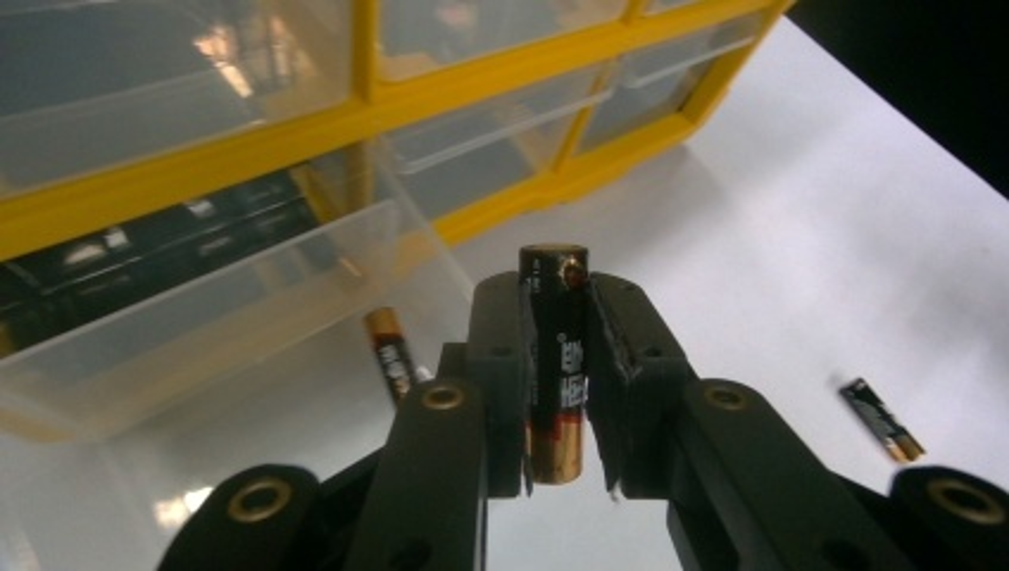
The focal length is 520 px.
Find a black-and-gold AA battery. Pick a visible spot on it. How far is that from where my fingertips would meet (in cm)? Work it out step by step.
Where the fingertips would meet: at (548, 320), depth ~ 11.4 cm
Black-and-gold AA battery: at (550, 262), depth ~ 8.9 cm
Forward = object depth - fingertip depth = 8.9 - 11.4 = -2.5 cm
Right of the fingertips ~ -0.2 cm
Down from the fingertips ~ -1.1 cm
Straight-line distance = sqrt(forward**2 + right**2 + down**2) = sqrt((-2.5)**2 + (-0.2)**2 + (-1.1)**2) = 2.7 cm
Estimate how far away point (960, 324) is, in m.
0.36
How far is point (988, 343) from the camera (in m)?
0.36
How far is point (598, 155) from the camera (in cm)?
31.3
